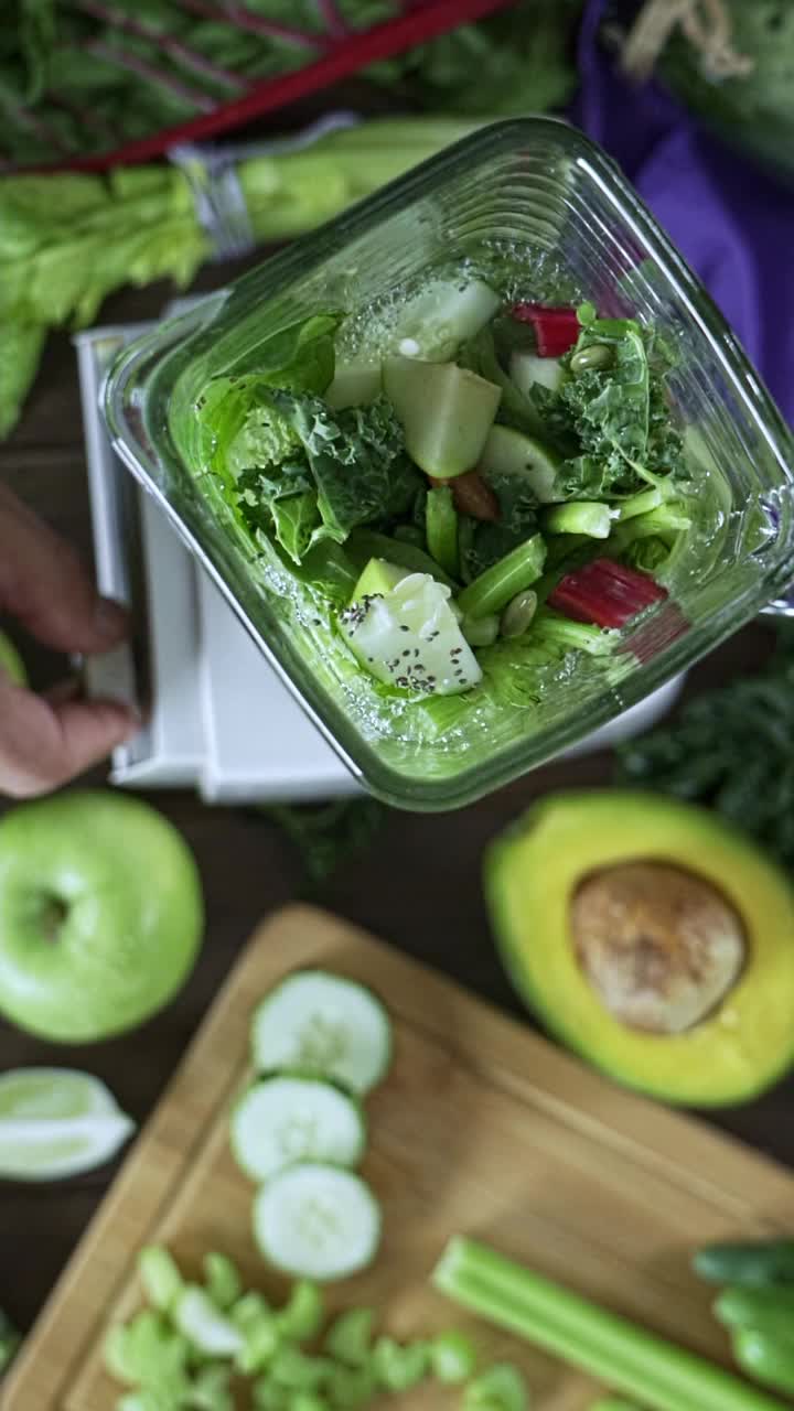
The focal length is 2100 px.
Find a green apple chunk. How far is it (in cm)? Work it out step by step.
Position in the image: (441, 412)
Opposite edges: (405, 357), (475, 464)
Size in pixels = sqrt((475 - 405)^2 + (464 - 357)^2) = 128 px
Actual size ≈ 2.6 cm
Distance from the camera = focal length * actual size / size in pixels = 2100 * 2.6 / 128 = 42.7 cm
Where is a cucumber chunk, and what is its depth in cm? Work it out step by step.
Position in the image: (411, 639)
Opposite edges: (353, 603), (476, 684)
Size in pixels = sqrt((476 - 353)^2 + (684 - 603)^2) = 147 px
Actual size ≈ 3.0 cm
Distance from the camera = focal length * actual size / size in pixels = 2100 * 3.0 / 147 = 42.9 cm
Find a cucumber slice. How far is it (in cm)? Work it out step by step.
Position in the image: (324, 1031)
Opposite edges: (255, 1013), (390, 1047)
Size in pixels = sqrt((390 - 255)^2 + (1047 - 1013)^2) = 139 px
Actual size ≈ 4.2 cm
Distance from the camera = focal length * actual size / size in pixels = 2100 * 4.2 / 139 = 63.5 cm
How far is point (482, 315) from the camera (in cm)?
44.4
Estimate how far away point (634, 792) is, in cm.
62.7
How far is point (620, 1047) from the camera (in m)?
0.62
